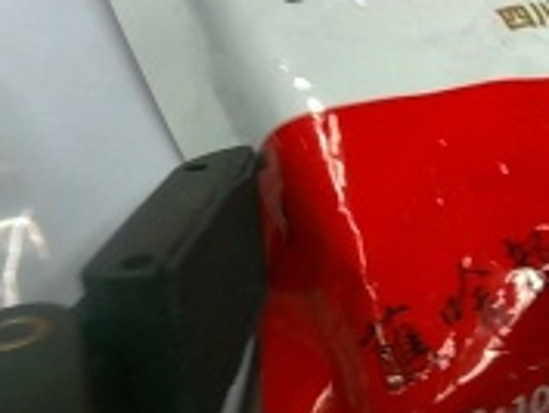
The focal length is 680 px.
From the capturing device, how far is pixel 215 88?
0.359 ft

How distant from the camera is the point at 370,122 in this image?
100 millimetres

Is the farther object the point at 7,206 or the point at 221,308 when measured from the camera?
the point at 7,206

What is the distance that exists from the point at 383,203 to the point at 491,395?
30 millimetres

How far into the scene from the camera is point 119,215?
0.366ft

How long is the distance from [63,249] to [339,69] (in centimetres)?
4.9

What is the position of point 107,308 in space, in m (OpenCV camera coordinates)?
(-0.016, 0.010, 0.071)

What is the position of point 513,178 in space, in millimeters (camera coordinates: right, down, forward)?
(36, -4, 96)

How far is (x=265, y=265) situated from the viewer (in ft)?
0.31

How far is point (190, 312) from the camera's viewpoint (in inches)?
2.86

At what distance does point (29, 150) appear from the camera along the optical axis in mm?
114

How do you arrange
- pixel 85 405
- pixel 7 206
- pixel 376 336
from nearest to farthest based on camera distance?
pixel 85 405
pixel 376 336
pixel 7 206

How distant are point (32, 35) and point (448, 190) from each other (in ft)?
0.24

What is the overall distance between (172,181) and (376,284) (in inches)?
1.15

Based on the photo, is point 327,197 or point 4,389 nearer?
point 4,389

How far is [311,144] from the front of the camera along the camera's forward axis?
9.8 cm

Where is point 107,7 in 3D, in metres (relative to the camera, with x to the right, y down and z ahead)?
(-0.027, -0.033, 0.123)

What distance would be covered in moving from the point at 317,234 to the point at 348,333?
1.4 centimetres

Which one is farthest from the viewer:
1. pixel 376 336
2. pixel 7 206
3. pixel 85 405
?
pixel 7 206

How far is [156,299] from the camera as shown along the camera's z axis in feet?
0.23

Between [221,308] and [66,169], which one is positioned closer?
[221,308]

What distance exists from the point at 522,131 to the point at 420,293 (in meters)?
0.03

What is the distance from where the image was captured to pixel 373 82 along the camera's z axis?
10.3 cm
